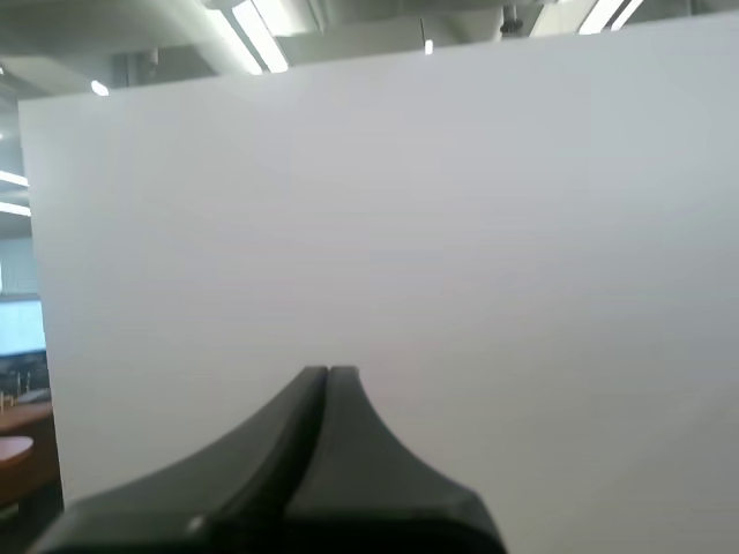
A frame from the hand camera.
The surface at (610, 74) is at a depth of 563 millimetres.
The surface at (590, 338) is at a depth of 547 millimetres.
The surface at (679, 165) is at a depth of 548 millimetres.
